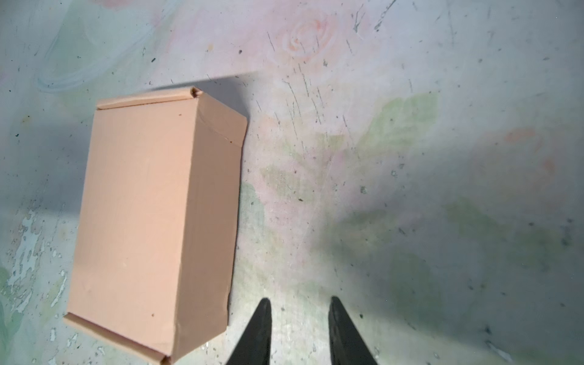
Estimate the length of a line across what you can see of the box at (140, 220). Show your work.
Physical span ≈ 11.6 cm
Opposite edges: (80, 212), (236, 234)
Apparent span = sqrt((236 - 80)^2 + (234 - 212)^2) = 158 px
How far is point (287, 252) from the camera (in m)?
0.143
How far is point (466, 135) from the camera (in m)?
0.117
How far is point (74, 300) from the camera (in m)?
0.146
